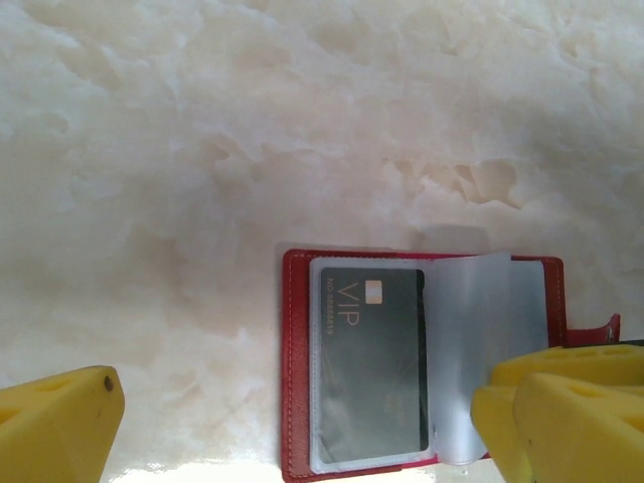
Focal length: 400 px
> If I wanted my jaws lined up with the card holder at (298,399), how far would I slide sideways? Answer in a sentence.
Measured sideways from the fingers, the position of the card holder at (298,399) is 0.9 cm left.
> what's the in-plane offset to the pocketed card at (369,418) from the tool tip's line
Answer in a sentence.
Pointing the fingers straight at the pocketed card calls for a shift of 2.4 cm right and 8.1 cm down.
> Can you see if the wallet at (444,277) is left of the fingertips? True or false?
false
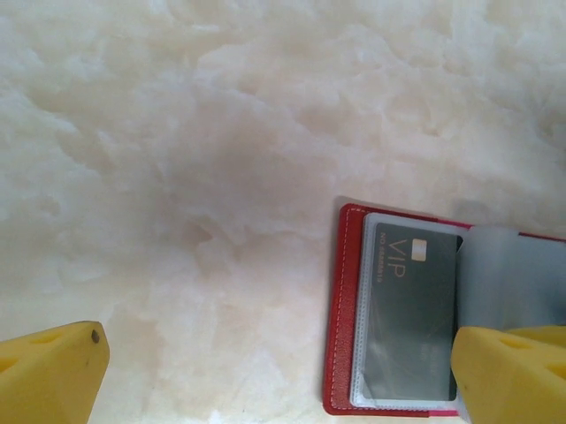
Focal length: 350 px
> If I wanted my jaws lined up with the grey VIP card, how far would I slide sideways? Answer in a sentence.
Measured sideways from the fingers, the position of the grey VIP card is 6.7 cm right.
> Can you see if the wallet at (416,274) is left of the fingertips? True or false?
false
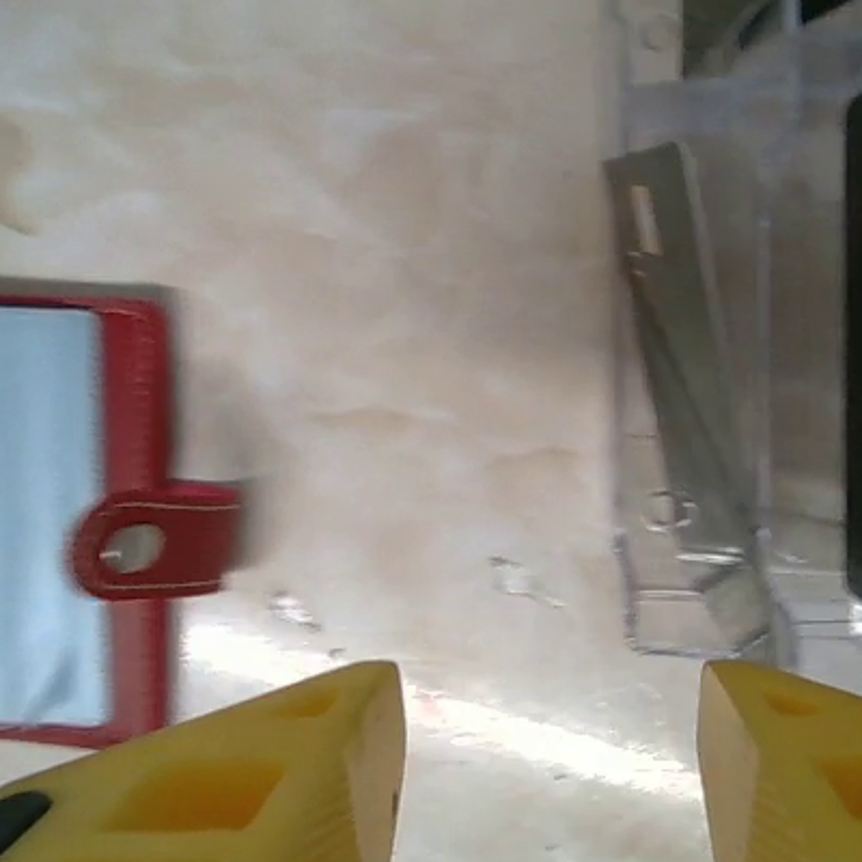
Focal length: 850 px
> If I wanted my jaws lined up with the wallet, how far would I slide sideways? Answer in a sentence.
Measured sideways from the fingers, the position of the wallet is 11.7 cm left.
